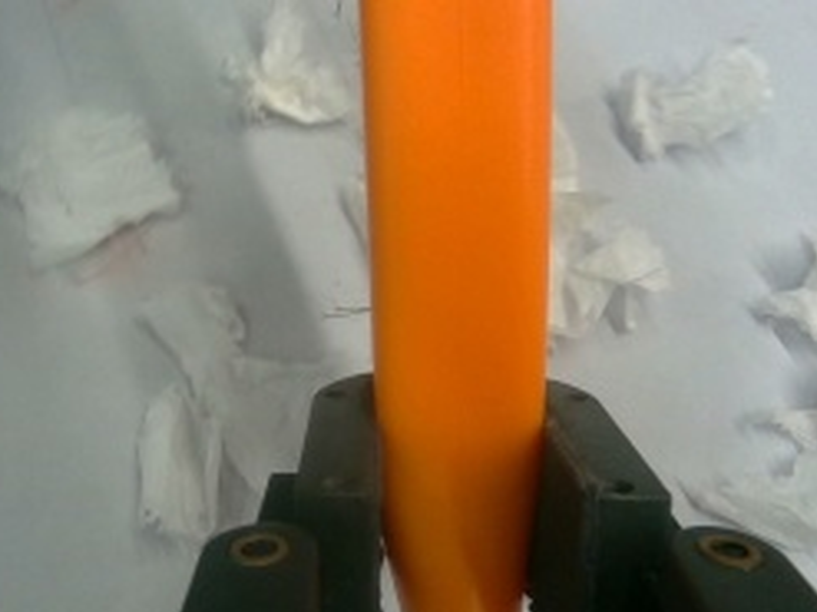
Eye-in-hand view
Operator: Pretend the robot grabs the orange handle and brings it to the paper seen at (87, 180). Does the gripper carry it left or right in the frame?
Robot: left
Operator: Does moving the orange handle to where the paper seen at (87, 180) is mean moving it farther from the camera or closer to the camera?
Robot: farther
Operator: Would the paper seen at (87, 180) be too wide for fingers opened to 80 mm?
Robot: no
